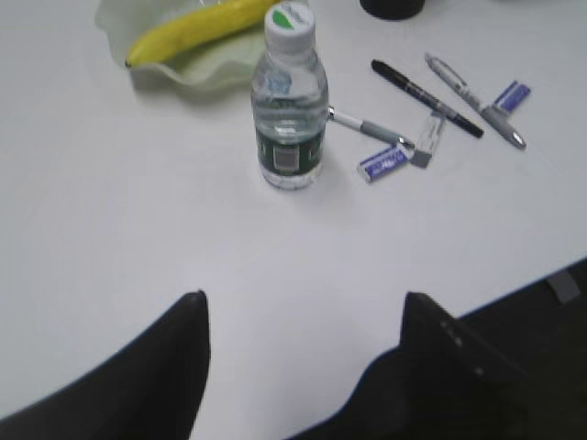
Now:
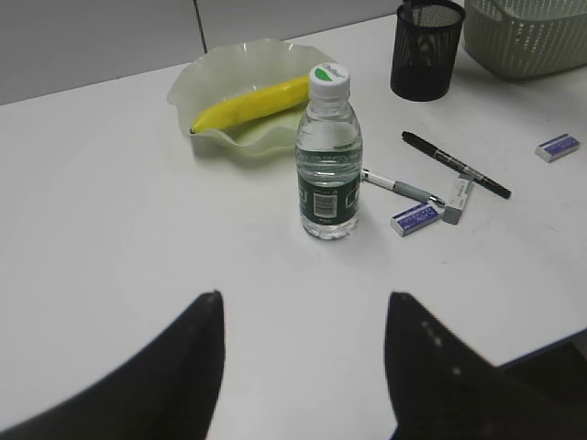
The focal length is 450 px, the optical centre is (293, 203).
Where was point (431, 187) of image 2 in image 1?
[401, 127]
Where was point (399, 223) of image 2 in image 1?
[366, 170]
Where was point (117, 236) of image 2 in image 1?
[54, 192]
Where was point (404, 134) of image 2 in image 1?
[374, 63]
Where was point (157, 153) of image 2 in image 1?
[91, 86]
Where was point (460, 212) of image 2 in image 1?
[430, 155]
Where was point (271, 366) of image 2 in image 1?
[235, 333]
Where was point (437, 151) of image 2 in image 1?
[408, 84]
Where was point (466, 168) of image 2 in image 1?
[439, 104]
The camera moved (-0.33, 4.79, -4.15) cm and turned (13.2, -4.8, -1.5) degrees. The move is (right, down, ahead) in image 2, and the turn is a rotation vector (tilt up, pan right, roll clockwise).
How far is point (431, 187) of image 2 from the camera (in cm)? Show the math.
In image 1: (401, 127)
Lens distortion: small
With the camera's turn undone = (401, 127) rotated by (-13.2, 4.8, 1.5) degrees = (441, 234)
Parallax in y = 234 − 187 = 47 px
Pixels from centre = 234 − 203 = 31 px
Depth = (focal length × move down − pixels from centre × move ahead) / parallax = (450 × 4.79 − 31 × (-4.15)) / 47 = (2155.5 − (-128.65)) / 47 = 2284.15 / 47 = 48.6 cm
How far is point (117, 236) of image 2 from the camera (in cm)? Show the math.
In image 1: (54, 192)
Lens distortion: small
With the camera's turn undone = (54, 192) rotated by (-13.2, 4.8, 1.5) degrees = (95, 290)
Parallax in y = 290 − 236 = 54 px
Pixels from centre = 290 − 203 = 87 px
Depth = (focal length × move down − pixels from centre × move ahead) / parallax = (450 × 4.79 − 87 × (-4.15)) / 54 = (2155.5 − (-361.05)) / 54 = 2516.55 / 54 = 46.6 cm
